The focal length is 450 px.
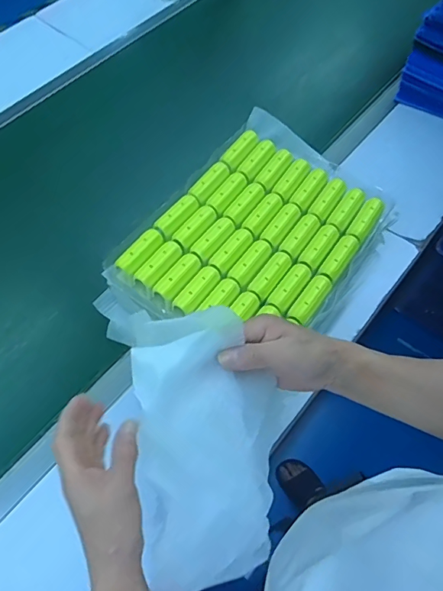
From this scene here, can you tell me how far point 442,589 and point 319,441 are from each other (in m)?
1.21

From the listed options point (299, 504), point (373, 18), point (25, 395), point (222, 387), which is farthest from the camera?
point (299, 504)

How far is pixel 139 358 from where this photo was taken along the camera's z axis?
35.1 cm

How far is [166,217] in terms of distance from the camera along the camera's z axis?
0.64m

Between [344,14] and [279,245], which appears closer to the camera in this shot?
[279,245]

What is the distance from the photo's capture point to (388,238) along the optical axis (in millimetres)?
922

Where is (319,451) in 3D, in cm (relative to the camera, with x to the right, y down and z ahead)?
(31.2, 49.6, 142.7)

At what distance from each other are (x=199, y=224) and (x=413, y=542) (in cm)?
45.7

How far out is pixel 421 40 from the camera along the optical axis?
1000 mm

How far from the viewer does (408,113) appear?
113.8 centimetres

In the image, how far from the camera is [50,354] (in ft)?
2.63

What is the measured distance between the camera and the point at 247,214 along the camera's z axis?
2.151 ft

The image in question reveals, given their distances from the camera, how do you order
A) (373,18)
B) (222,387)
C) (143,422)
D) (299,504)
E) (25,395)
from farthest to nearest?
(299,504) → (373,18) → (25,395) → (222,387) → (143,422)

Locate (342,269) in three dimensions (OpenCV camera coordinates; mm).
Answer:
(163, -36, 606)

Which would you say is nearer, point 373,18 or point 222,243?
point 222,243

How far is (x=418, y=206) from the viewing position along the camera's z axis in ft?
4.49

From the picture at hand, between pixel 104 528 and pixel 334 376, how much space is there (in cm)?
24.6

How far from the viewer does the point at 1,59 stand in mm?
1218

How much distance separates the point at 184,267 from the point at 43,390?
0.38m

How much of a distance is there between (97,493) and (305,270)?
1.234 ft

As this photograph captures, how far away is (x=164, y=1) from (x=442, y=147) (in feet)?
2.88

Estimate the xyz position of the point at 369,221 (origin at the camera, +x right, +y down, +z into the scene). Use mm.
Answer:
(213, -106, 647)

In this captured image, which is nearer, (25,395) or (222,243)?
(222,243)
